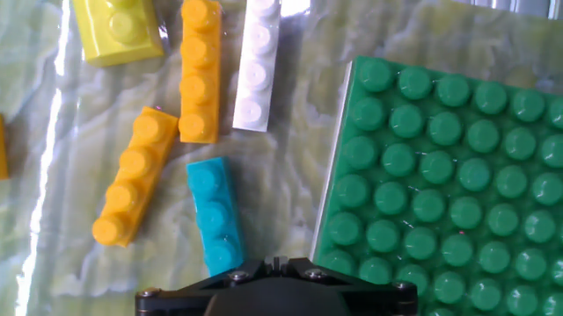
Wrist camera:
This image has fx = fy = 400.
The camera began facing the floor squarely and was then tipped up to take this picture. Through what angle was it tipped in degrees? 3
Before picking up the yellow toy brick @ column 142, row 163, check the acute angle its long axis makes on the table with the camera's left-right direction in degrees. 68
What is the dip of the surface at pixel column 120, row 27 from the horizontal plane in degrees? 5
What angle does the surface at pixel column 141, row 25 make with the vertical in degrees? 23
